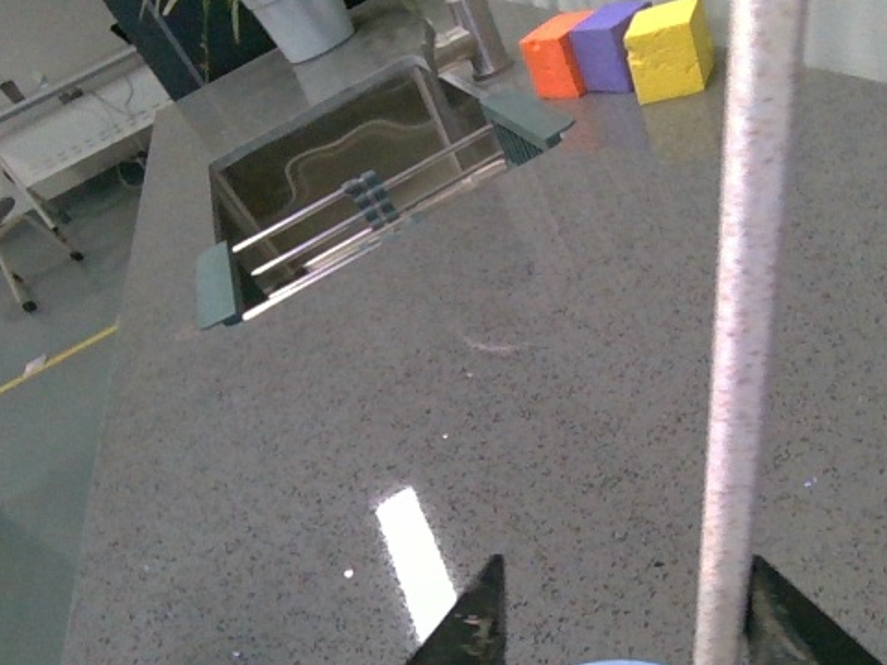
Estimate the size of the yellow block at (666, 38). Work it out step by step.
Real span ≈ 7.6 cm
Edges: (658, 6), (681, 95)
Span in pixels = sqrt((681 - 658)^2 + (95 - 6)^2) = 92 px
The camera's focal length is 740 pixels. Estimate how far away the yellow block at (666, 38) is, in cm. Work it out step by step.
Depth = focal length * real span / span in pixels = 740 * 7.6 / 92 = 61.1 cm
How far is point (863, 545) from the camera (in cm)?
26.9
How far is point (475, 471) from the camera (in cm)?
37.7
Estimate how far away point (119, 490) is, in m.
0.489
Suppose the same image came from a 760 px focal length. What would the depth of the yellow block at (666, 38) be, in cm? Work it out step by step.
Depth = focal length * real span / span in pixels = 760 * 7.6 / 92 = 62.8 cm
